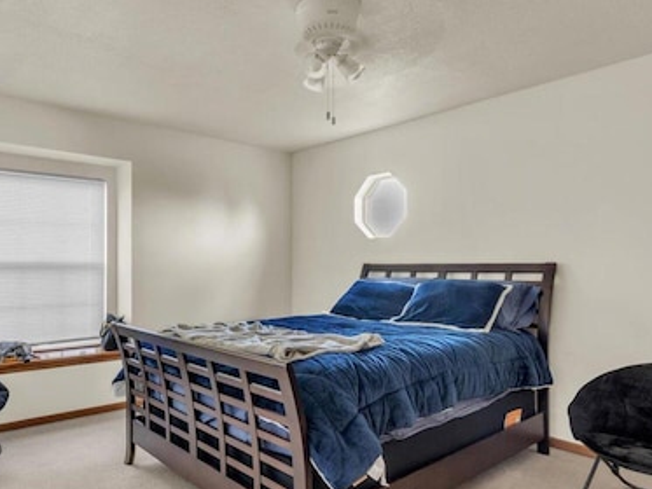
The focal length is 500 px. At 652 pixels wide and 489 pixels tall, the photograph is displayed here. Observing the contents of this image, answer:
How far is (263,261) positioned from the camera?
5217mm

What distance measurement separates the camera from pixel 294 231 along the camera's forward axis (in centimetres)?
548

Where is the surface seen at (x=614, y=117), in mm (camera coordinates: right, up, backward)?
(1774, 783, -3323)

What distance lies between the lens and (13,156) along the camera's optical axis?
3.72 metres

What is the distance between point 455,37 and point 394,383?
1.89 meters

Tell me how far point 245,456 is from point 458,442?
1.16 m

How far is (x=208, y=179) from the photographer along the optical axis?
4.76 m

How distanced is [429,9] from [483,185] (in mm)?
1717

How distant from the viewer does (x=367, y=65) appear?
3.17 metres

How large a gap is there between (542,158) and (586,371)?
1453 mm

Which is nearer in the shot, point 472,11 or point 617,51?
point 472,11

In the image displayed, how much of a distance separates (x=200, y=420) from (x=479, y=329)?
1848mm

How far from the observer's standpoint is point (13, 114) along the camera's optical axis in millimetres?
3511

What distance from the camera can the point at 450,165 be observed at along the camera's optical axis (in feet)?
13.5

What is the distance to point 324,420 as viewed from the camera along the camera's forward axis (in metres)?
1.87

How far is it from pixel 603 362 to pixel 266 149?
356 cm

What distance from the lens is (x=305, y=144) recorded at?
203 inches

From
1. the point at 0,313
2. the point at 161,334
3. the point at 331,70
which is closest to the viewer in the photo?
the point at 161,334

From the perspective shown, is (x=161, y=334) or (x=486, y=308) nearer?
(x=161, y=334)

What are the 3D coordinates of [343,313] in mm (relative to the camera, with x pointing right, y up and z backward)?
(121, -550, -3961)

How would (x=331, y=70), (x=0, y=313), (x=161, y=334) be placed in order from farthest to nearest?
(x=0, y=313), (x=331, y=70), (x=161, y=334)

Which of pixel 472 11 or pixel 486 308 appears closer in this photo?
pixel 472 11

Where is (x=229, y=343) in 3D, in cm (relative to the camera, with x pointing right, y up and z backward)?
(-46, -47, -230)
